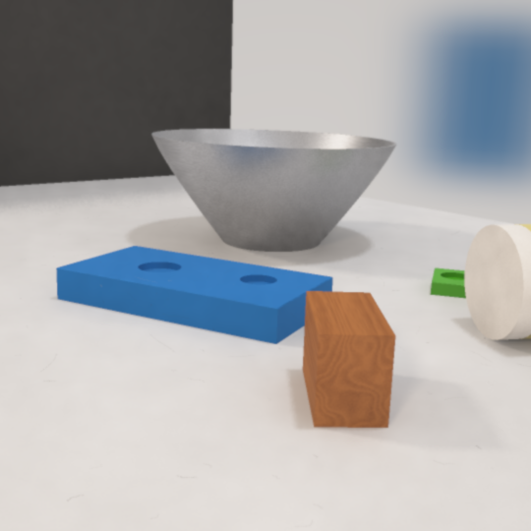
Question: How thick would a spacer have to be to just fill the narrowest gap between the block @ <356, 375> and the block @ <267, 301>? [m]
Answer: 0.038

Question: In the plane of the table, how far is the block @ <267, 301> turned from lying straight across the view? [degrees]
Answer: 27

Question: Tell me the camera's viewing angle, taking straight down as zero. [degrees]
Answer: 76

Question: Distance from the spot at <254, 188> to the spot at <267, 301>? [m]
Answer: 0.179

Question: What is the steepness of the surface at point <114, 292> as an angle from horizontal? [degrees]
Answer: 90

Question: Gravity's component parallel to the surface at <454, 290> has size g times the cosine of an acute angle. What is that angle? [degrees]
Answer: 0

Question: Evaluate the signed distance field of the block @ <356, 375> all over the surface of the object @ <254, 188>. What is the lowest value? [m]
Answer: 0.208

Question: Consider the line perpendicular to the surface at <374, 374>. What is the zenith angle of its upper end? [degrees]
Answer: 90

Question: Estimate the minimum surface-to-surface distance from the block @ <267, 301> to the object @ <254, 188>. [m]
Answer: 0.083

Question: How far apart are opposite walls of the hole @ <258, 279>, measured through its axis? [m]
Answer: 0.023

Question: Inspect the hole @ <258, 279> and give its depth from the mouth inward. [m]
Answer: 0.004

